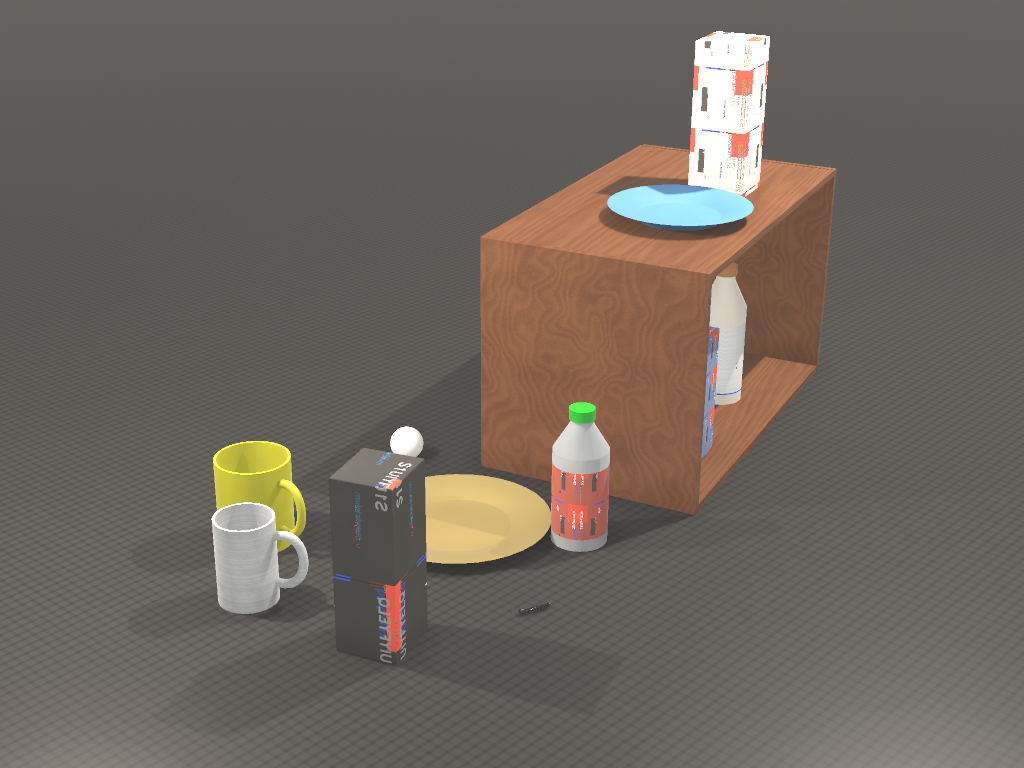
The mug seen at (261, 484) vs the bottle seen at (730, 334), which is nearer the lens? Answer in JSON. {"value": "mug"}
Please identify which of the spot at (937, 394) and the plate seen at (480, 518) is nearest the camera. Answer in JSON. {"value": "plate seen at (480, 518)"}
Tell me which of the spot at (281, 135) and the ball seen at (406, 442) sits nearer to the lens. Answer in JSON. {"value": "ball seen at (406, 442)"}
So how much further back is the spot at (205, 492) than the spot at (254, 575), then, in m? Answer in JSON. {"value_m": 0.27}
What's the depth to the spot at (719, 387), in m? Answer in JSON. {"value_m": 2.11}
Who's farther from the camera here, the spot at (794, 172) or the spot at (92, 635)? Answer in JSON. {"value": "spot at (794, 172)"}
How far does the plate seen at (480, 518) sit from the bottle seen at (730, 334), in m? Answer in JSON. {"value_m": 0.48}
